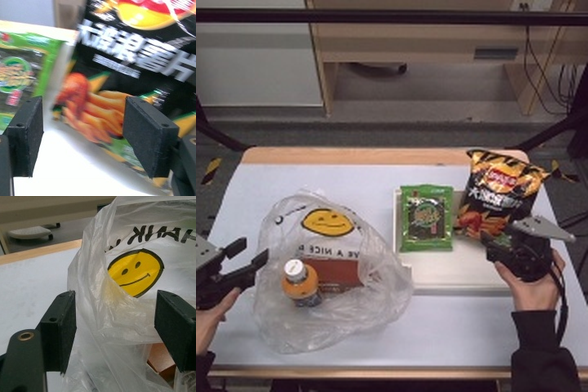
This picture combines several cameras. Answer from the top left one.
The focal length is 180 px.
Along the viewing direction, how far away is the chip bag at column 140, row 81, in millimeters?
148 millimeters.
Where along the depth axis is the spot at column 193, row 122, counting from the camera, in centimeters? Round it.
16 centimeters.
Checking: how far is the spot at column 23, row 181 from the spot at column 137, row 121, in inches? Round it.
6 inches.
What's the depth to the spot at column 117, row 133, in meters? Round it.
0.16 meters.
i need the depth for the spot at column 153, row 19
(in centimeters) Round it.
14 centimeters.
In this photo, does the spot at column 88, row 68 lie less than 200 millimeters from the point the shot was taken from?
Yes.
